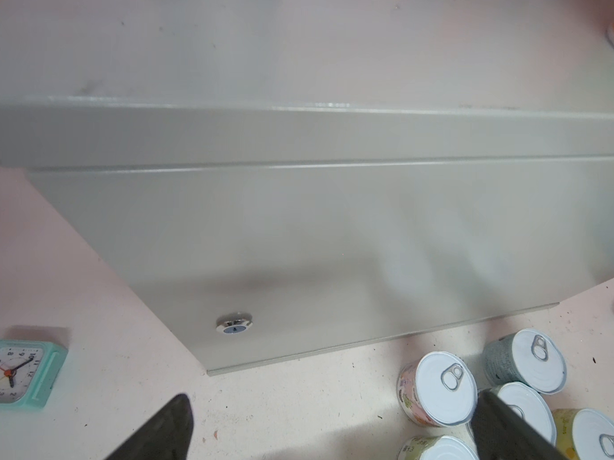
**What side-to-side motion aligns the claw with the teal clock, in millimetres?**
320 millimetres to the left

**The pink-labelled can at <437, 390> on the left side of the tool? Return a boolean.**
false

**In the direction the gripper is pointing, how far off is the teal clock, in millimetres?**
156 millimetres

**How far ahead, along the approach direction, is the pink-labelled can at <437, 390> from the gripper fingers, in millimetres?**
170 millimetres

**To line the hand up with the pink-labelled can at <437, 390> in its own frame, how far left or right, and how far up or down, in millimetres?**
122 millimetres to the right / 205 millimetres down

